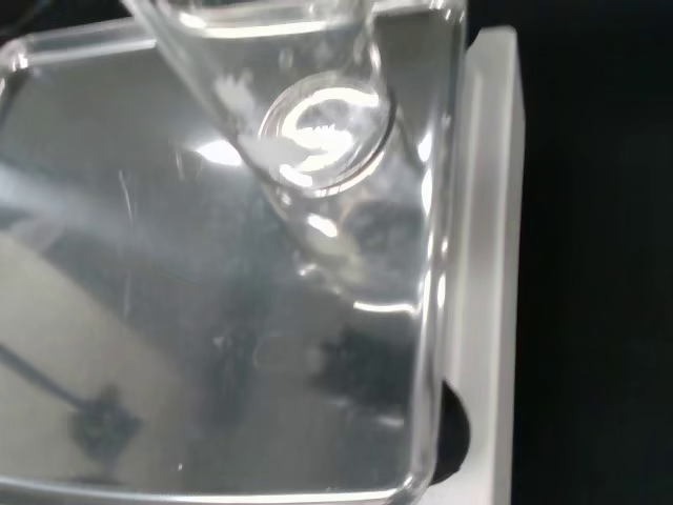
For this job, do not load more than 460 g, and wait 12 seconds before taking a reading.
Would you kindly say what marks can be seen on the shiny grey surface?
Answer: Faint scratches and small specks.
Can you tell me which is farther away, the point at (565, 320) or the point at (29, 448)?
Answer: The point at (565, 320)
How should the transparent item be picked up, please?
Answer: Gently, with a steady, light grip.
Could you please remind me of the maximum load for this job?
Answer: 460 g
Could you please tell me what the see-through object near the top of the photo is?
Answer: It looks like a clear glass vessel with a round base.
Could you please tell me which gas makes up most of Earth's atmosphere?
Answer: Nitrogen
